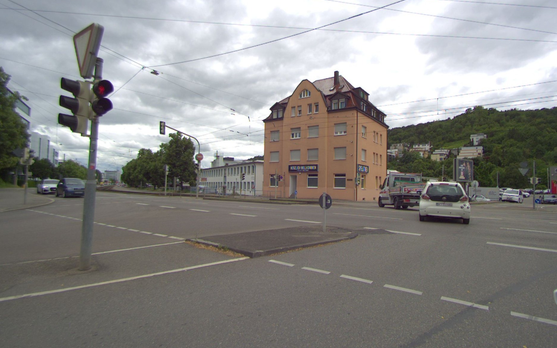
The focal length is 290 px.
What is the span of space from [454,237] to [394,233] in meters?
1.43

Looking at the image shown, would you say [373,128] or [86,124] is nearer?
[86,124]

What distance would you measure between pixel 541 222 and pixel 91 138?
13.4m

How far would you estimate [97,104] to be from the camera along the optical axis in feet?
15.9

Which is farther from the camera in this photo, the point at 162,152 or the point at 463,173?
the point at 162,152

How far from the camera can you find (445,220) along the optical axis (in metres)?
10.3

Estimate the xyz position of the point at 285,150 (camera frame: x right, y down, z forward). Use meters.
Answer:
(1.06, -3.46, 44.43)

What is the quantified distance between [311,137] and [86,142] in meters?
37.9

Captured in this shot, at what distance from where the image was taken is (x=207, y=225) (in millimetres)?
9022

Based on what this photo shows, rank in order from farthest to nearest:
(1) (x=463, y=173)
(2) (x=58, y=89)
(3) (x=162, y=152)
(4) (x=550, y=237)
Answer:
1. (3) (x=162, y=152)
2. (1) (x=463, y=173)
3. (4) (x=550, y=237)
4. (2) (x=58, y=89)

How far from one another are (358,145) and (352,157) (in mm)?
2568

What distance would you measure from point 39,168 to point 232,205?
257ft

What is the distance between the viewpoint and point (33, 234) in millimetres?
7811

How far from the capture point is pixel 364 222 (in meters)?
9.64

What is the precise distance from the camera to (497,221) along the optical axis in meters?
10.2

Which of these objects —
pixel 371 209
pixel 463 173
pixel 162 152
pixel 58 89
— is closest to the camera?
pixel 58 89

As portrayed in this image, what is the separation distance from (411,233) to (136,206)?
13213 millimetres

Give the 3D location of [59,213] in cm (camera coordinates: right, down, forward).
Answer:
(-899, 157, 1222)

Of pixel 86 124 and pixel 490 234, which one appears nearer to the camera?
pixel 86 124

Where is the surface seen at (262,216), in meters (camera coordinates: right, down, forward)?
(-0.59, 1.53, 11.06)

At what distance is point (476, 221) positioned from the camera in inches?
401

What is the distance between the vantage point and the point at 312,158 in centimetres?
4159

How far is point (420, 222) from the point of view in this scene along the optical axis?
9.92 m
